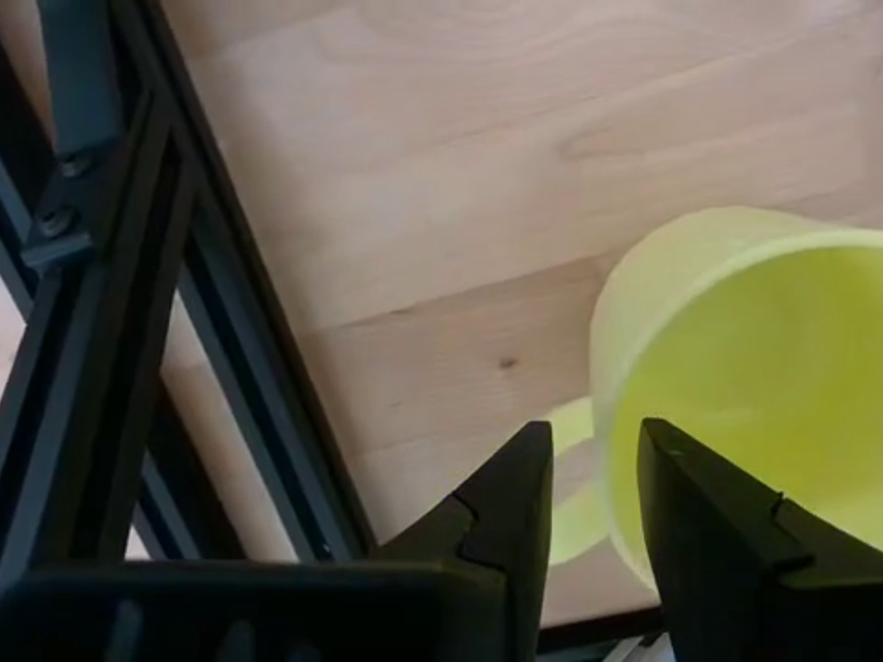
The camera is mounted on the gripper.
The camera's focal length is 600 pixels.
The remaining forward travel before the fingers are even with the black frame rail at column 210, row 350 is 0.09 meters.
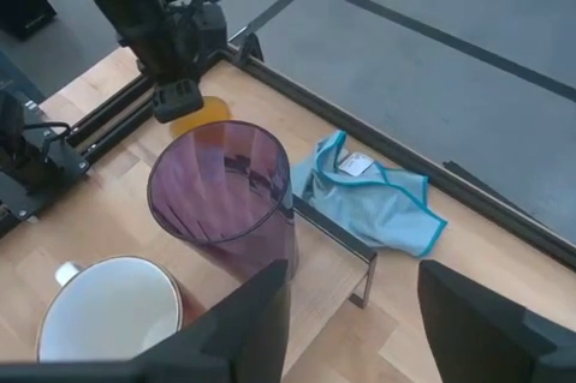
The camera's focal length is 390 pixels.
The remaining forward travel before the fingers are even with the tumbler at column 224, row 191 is 0.21 meters.
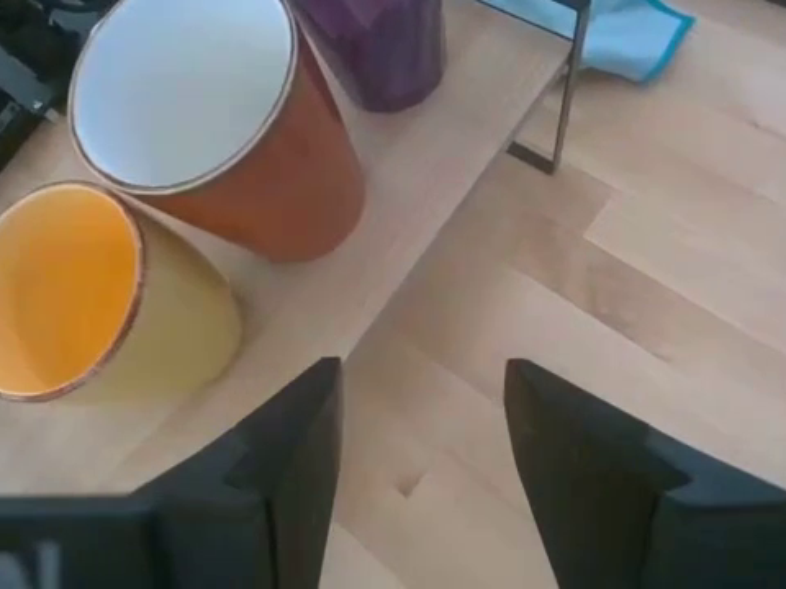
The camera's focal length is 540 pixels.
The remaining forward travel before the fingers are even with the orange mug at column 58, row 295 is 0.13 meters.
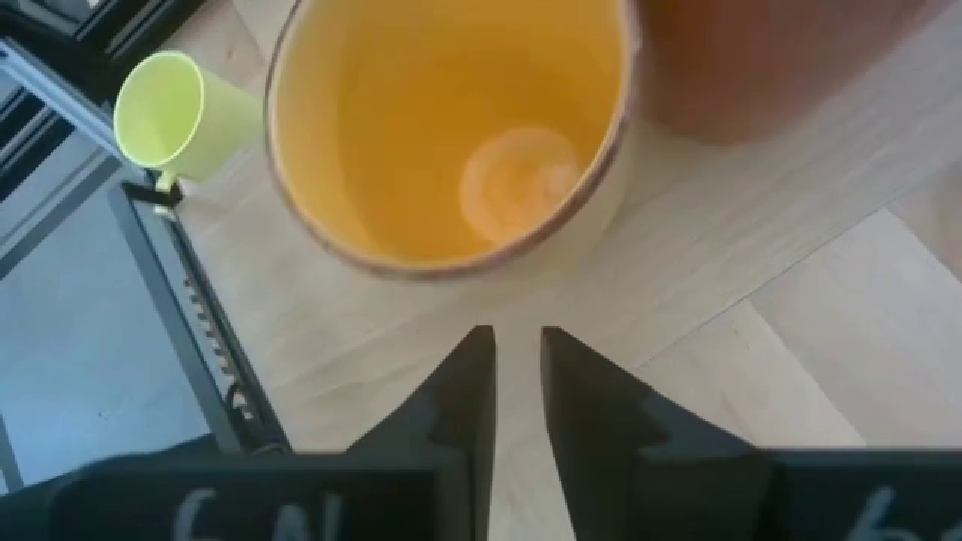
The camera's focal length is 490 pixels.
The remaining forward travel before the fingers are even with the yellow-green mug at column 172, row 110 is 0.31 meters.
